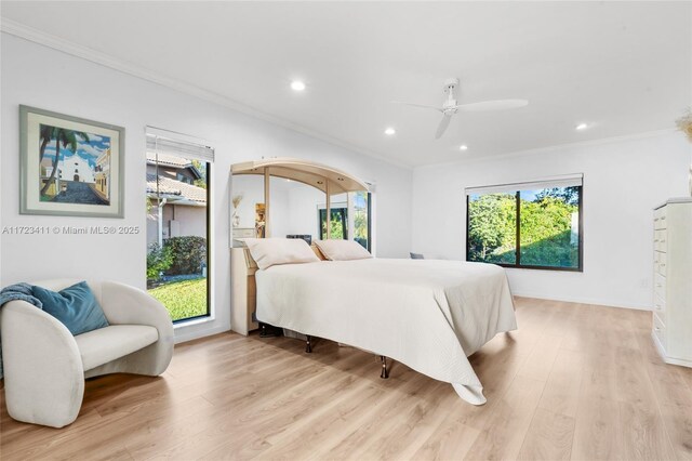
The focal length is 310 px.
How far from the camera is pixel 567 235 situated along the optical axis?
498 cm

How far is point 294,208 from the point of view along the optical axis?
4000mm

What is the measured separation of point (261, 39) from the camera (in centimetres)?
232

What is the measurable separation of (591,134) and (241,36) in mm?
4725

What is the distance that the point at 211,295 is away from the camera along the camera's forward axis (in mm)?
3254

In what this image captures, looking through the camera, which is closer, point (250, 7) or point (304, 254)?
point (250, 7)

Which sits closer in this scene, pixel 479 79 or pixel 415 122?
pixel 479 79

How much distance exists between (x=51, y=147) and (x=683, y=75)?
17.3 ft

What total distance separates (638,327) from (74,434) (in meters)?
5.09

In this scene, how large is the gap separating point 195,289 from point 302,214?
1.54 metres

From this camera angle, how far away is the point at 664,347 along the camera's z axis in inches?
102

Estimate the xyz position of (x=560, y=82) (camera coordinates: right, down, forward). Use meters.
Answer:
(2.02, -1.39, 2.90)

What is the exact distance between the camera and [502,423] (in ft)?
5.56

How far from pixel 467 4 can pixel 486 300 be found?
2.10m

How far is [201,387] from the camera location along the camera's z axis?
2115 mm

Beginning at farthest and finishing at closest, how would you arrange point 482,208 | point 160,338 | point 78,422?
point 482,208, point 160,338, point 78,422

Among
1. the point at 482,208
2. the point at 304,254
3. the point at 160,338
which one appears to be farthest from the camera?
the point at 482,208

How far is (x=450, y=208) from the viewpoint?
20.0 feet

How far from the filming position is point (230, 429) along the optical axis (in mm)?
1659

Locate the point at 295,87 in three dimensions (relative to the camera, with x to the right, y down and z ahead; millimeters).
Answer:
(-496, -1414, 3043)

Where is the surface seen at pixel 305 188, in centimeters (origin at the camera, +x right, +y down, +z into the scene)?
(-55, -56, 416)

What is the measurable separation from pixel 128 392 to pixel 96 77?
2.45m

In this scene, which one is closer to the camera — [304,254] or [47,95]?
[47,95]
